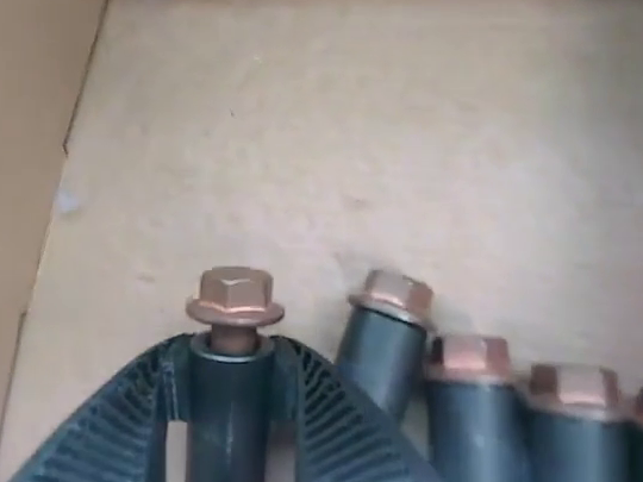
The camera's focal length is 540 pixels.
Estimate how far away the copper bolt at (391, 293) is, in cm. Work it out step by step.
Actual span: about 1.7 cm
Edge pixels: (364, 285), (430, 306)
Span in the image = sqrt((430 - 364)^2 + (306 - 285)^2) = 69 px
Depth = focal length * actual span / span in the image = 540 * 1.7 / 69 = 13.3 cm
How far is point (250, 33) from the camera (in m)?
0.18
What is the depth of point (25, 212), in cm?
17.7
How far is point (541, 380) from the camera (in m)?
0.12
